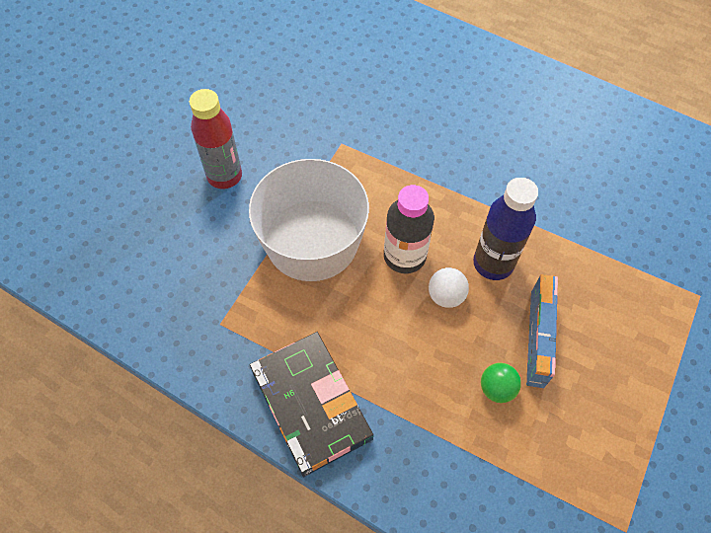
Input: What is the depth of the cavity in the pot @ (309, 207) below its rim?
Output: around 2.6 in
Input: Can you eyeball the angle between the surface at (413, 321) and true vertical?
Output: around 90°
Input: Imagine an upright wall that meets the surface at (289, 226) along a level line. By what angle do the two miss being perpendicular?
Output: around 0°
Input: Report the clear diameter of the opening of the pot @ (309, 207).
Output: around 4.9 in
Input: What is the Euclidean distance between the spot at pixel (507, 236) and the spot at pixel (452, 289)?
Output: around 3.2 in
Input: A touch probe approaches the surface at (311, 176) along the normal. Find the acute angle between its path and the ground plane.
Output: around 8°
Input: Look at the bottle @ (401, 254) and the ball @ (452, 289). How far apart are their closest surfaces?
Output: around 0.9 in
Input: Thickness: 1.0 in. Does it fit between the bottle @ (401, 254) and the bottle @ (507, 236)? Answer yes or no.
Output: yes
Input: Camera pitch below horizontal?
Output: around 62°
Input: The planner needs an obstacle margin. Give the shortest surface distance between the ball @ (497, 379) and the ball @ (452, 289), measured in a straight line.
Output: around 2.9 in
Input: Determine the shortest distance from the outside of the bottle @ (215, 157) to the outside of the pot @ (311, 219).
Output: around 2.3 in
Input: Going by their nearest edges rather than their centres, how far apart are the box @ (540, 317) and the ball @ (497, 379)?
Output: around 0.4 in
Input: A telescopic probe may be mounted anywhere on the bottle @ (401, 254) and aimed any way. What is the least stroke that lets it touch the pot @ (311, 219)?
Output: around 0.8 in
